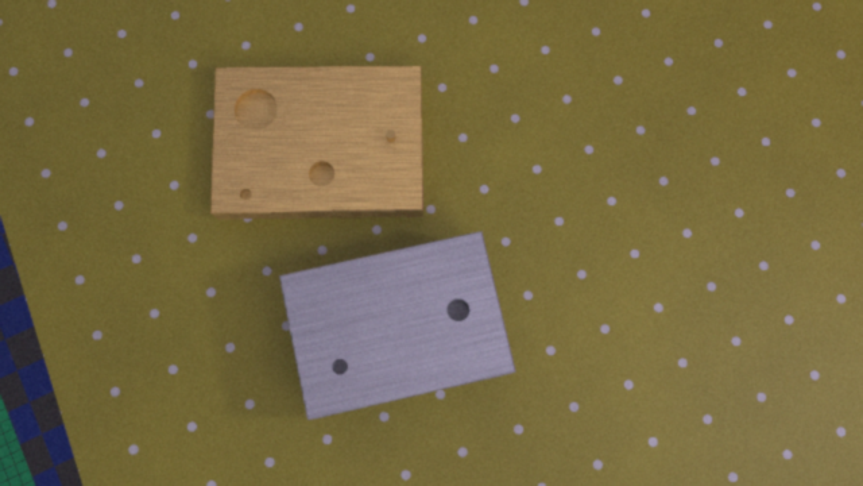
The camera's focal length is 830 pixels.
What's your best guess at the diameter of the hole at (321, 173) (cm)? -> 1.2
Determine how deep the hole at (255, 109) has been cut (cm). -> 0.5
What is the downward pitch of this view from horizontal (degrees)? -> 79
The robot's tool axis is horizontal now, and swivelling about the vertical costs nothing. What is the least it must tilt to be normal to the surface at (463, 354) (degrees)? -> 90
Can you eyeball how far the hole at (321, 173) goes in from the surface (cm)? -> 0.7
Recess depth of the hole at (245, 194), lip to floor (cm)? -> 0.4
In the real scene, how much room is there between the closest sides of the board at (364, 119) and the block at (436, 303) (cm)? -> 1.9
